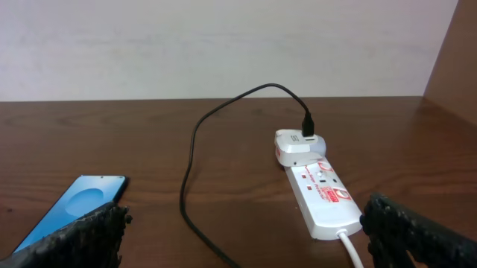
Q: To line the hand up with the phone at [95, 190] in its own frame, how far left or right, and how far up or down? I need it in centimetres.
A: The gripper should go 19.5 cm left and 13.7 cm down.
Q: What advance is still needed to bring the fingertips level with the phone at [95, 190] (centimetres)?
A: 19.4 cm more.
